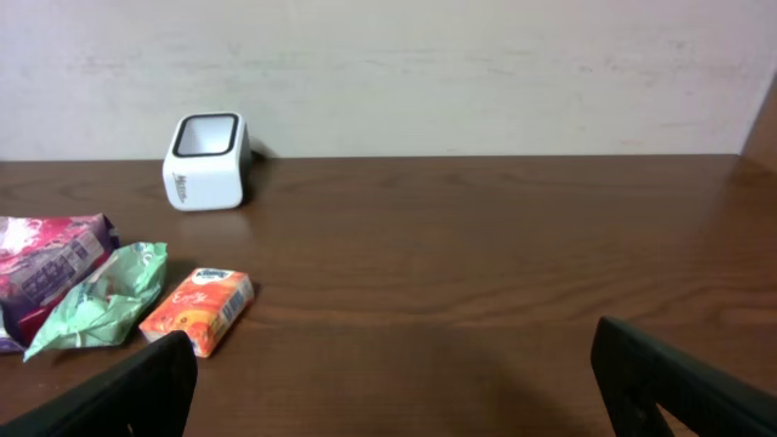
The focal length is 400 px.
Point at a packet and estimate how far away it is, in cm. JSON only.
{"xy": [90, 322], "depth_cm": 28.0}
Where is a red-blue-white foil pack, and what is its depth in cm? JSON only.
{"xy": [55, 248], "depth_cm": 32.0}
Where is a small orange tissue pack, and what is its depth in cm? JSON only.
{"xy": [198, 311], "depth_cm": 29.5}
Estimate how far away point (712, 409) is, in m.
0.062
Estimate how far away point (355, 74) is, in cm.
56.0
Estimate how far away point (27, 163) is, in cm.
62.1
